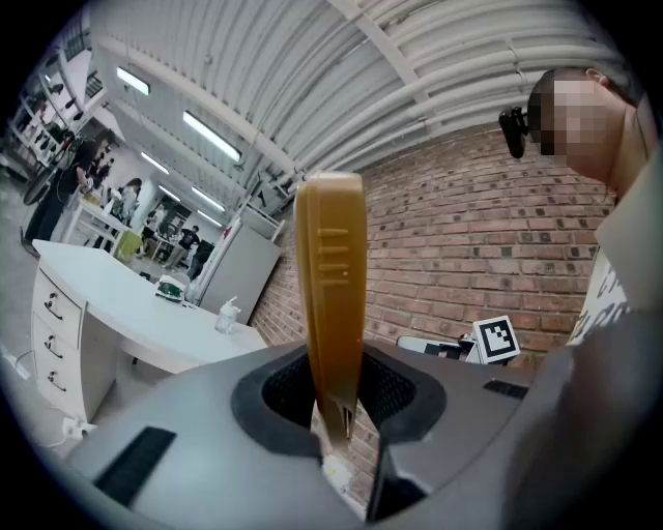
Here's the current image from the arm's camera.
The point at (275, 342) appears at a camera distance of 105.1 centimeters.
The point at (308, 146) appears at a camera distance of 188.6 centimeters.
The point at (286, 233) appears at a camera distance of 207.1 centimeters.
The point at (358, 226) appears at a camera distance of 6.0 centimeters.
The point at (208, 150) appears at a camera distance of 237.8 centimeters.
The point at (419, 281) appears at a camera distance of 59.6 centimeters.
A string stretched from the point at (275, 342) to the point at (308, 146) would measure 238.4 centimeters.
